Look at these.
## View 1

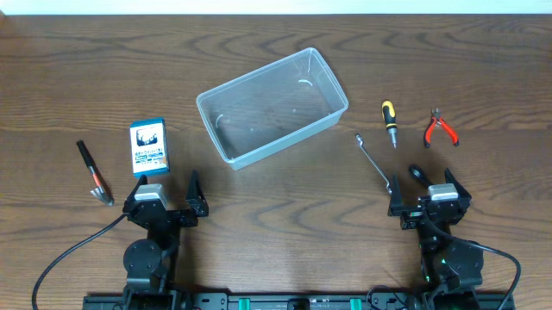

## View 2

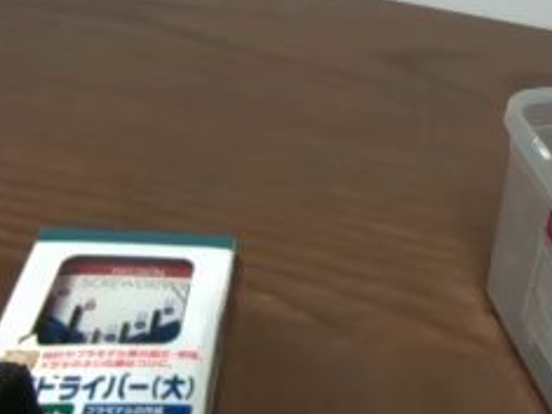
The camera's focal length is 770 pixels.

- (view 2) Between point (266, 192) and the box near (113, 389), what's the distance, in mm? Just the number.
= 148
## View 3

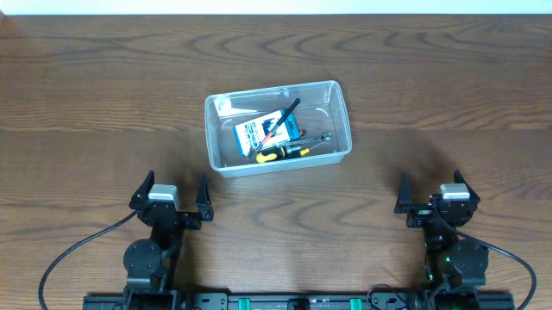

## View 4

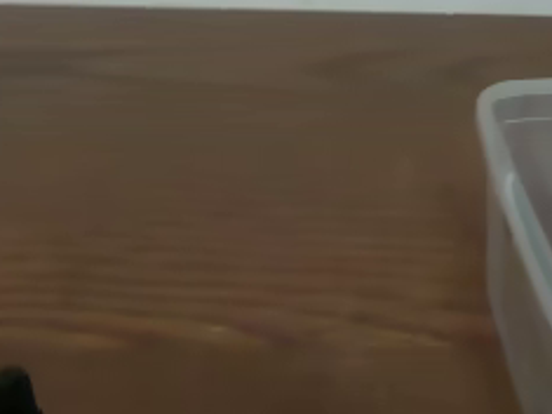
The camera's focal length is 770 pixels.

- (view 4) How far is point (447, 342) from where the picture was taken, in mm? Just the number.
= 322
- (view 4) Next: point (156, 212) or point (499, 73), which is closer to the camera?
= point (156, 212)
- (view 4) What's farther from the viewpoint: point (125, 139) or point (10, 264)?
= point (125, 139)
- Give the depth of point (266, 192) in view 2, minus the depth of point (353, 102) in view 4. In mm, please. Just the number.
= -91
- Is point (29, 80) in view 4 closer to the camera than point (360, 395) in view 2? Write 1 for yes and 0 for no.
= 0
